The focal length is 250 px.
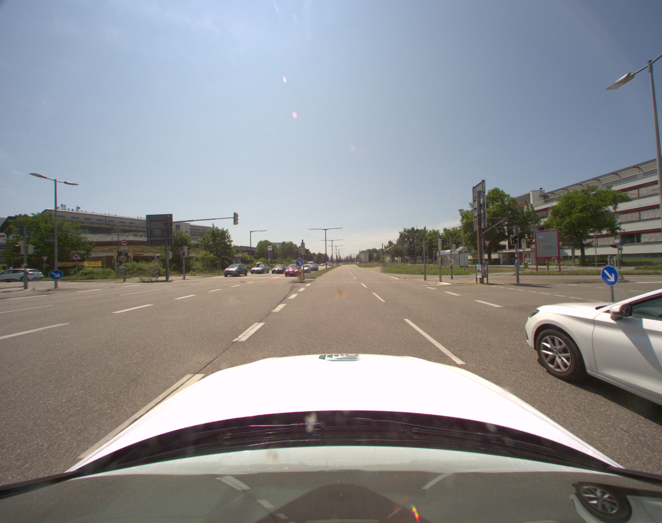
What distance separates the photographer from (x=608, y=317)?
263 cm

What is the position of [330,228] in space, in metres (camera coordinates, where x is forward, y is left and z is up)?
(53.75, 1.18, 6.65)

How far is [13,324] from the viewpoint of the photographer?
6528mm

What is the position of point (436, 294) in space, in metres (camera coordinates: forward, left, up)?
(11.26, -4.57, -1.54)

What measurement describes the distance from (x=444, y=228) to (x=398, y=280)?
54028mm

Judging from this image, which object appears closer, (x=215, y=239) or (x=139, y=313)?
(x=139, y=313)

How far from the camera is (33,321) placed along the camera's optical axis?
23.2ft

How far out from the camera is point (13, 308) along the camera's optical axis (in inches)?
355

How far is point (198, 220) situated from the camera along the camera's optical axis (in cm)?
2434

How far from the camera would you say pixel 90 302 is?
10358 millimetres

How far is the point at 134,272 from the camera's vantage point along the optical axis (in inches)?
1464

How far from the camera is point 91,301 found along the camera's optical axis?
10.7 meters

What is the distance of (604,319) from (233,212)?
25.5 metres

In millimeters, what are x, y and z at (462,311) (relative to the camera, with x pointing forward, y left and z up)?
(7502, -3852, -1547)

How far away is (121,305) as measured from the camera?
9.55 meters

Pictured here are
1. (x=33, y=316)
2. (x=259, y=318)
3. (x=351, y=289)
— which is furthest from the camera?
(x=351, y=289)

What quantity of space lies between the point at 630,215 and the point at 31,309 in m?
60.9

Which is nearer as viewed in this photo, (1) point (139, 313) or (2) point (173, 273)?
(1) point (139, 313)

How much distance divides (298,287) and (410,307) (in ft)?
29.2

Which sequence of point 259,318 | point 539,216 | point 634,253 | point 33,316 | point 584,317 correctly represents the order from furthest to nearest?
point 539,216, point 634,253, point 33,316, point 259,318, point 584,317

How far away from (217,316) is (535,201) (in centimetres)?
6735

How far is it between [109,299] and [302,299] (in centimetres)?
872

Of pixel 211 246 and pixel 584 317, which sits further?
pixel 211 246
